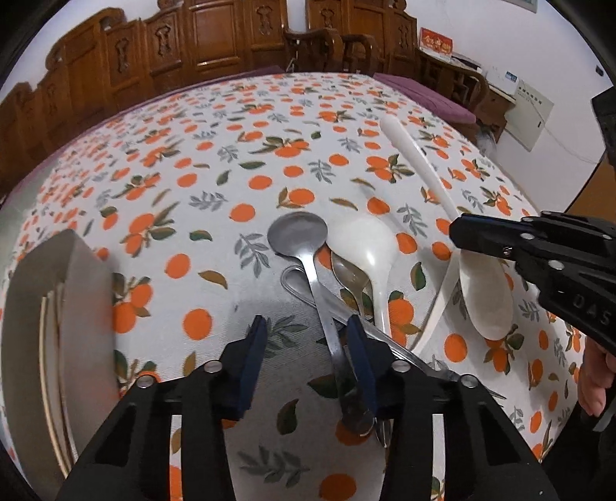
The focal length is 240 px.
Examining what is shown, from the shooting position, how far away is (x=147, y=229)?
17.3cm

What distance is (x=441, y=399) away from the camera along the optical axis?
0.063m

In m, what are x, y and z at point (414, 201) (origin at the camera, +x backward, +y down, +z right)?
(-0.207, -0.058, 0.104)

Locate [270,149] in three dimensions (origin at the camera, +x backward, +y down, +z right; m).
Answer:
(-0.239, -0.124, -0.041)

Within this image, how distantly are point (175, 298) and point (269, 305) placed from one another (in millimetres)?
67

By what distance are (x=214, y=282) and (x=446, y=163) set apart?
0.305 meters

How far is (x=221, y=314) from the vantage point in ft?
0.461

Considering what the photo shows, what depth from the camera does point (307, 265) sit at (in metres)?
0.156

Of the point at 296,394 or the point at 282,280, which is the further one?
the point at 282,280

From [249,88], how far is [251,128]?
210 millimetres

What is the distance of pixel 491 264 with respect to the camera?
0.109 metres

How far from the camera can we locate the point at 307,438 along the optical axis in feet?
0.342

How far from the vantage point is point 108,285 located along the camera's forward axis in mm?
134

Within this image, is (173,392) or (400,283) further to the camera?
(400,283)

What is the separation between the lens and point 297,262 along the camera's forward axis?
0.538ft

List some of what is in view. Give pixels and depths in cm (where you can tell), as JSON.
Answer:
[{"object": "steel tray", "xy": [58, 347]}, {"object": "white plastic spoon", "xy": [486, 293], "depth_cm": 11.4}]

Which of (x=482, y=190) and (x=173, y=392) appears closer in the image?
(x=173, y=392)

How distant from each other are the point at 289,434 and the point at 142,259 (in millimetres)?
165
